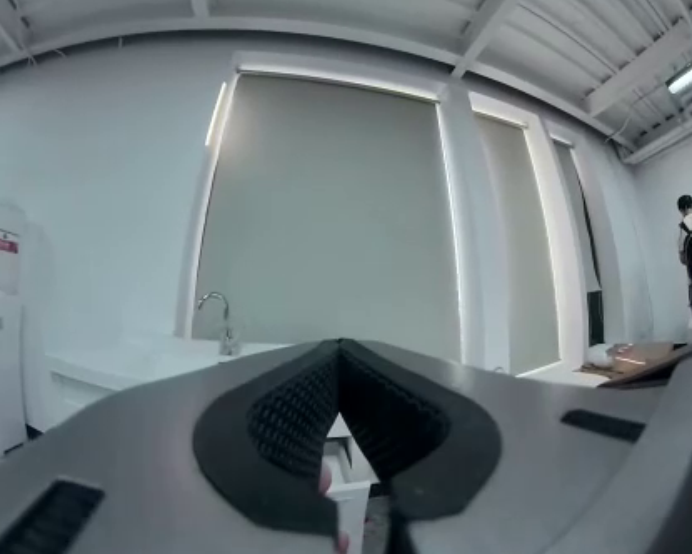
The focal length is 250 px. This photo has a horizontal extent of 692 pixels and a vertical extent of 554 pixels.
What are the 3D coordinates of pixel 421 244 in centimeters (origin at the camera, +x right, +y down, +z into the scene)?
(45.2, -18.6, 147.4)

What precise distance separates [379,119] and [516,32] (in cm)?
132.6

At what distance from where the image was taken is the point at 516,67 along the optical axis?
55.58 inches

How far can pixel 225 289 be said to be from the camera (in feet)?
4.03

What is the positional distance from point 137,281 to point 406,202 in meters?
1.52

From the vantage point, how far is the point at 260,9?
100.2 cm

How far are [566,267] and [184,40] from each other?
3333 mm

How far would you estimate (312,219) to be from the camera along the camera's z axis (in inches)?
53.04

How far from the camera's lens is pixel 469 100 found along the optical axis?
1506 millimetres

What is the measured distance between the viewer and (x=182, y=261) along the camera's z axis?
1041mm

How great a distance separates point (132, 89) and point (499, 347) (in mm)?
2734

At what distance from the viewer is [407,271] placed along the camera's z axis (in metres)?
1.44

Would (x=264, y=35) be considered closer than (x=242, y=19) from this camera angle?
No

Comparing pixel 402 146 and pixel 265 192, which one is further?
pixel 402 146

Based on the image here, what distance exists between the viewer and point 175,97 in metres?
1.05

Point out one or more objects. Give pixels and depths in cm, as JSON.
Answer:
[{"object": "faucet", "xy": [227, 339], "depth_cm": 99.8}]

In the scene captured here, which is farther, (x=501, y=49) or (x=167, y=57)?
(x=501, y=49)

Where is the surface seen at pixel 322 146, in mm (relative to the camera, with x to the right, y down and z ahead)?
(-142, -797, 1388)
